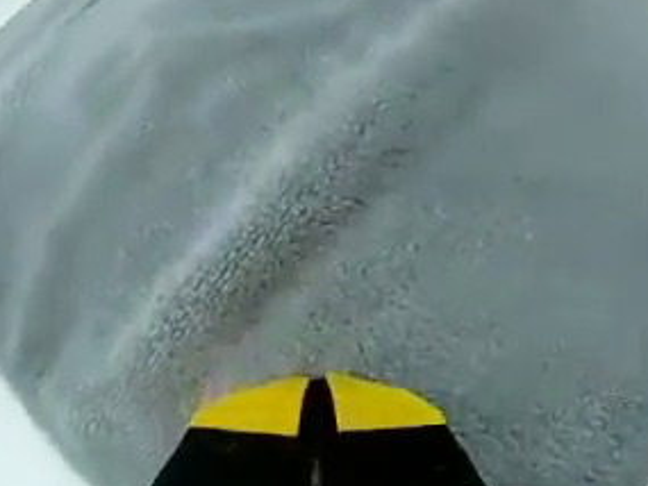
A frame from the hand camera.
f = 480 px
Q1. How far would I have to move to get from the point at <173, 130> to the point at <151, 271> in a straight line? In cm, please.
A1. The real-world distance between the point at <173, 130> and the point at <151, 271> is approximately 5.4cm.

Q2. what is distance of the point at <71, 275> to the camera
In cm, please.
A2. The camera sees the point at <71, 275> at a depth of 14.8cm.

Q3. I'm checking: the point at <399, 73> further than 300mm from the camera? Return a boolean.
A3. False

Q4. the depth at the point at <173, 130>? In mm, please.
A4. The distance from the camera to the point at <173, 130> is 165mm.

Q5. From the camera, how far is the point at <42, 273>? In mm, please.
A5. Looking through the camera, the point at <42, 273> is about 150mm away.

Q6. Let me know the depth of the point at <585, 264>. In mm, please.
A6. Along the camera's viewing axis, the point at <585, 264> is 126mm out.

